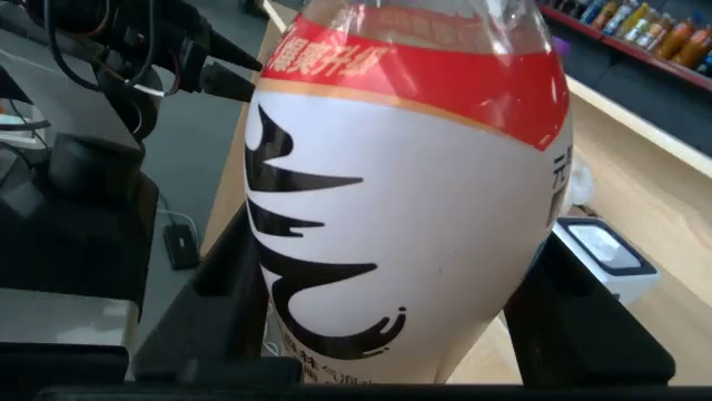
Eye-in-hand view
(1) Depth reading at the point at (470,202)? (Unit: cm)
Solution: 6.6 cm
(2) Depth reading at the point at (688,211)? (Unit: cm)
Solution: 59.7 cm
(3) Depth reading at the point at (362,157)? (Unit: cm)
Solution: 6.3 cm
(4) Depth reading at the point at (283,299)? (Unit: cm)
Solution: 8.0 cm
(5) Depth reading at the point at (625,292)? (Unit: cm)
Solution: 39.3 cm
